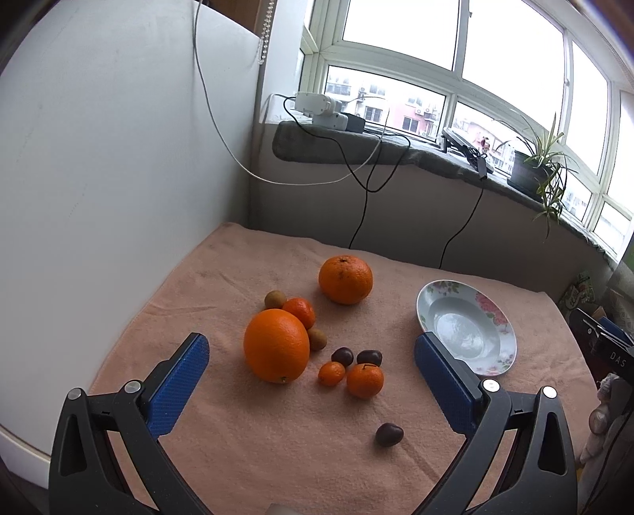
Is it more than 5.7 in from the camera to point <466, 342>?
yes
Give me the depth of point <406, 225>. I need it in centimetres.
53.2 cm
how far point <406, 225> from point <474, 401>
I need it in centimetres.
52.1 cm
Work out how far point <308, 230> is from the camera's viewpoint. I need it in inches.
23.0 in
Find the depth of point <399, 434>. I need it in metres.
0.168 m
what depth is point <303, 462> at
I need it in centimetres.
15.6 cm
